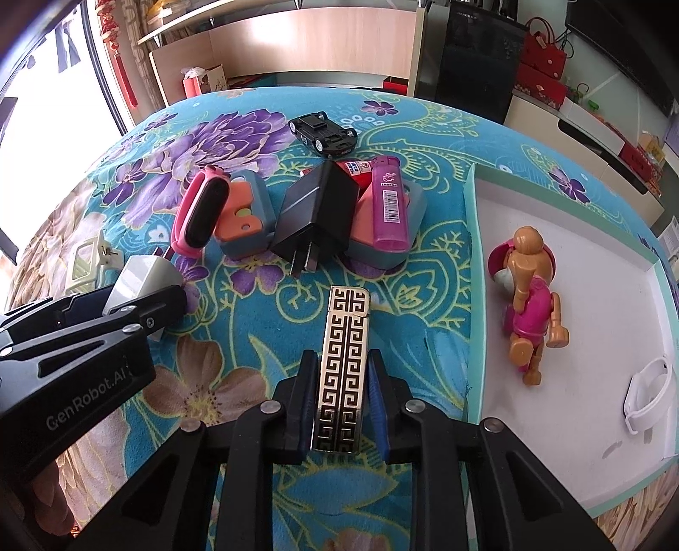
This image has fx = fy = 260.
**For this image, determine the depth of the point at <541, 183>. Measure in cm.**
19.3 centimeters.

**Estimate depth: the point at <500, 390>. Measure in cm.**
10.9 centimeters.

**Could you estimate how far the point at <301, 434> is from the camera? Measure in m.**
0.070 meters.

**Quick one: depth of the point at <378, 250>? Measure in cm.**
13.7 centimeters.

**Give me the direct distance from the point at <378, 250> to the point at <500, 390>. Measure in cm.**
10.0 centimeters.

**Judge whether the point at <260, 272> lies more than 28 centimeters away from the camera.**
No.

